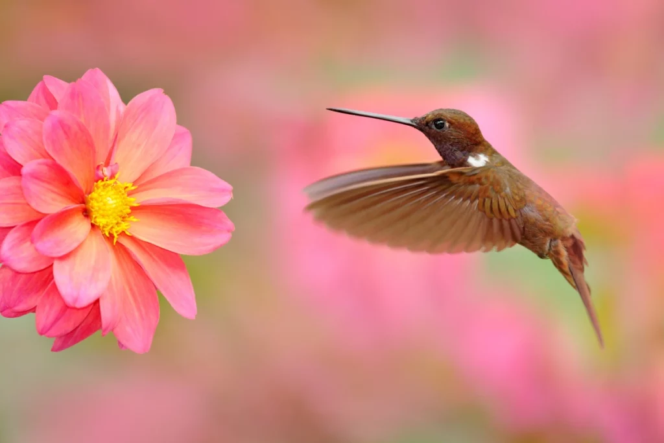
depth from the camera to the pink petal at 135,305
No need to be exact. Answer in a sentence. Its depth is about 270 mm.
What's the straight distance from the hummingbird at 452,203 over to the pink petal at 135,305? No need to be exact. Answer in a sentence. It's about 100 mm.
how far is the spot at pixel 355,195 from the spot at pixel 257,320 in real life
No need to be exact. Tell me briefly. ~140 mm
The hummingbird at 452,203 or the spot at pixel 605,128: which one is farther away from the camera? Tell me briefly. Probably the spot at pixel 605,128.
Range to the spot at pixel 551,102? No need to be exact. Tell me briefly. Roughly 446 mm.
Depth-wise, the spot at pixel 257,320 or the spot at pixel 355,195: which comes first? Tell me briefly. The spot at pixel 355,195, by the look of it.
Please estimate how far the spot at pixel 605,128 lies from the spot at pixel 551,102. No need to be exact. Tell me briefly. approx 28 mm
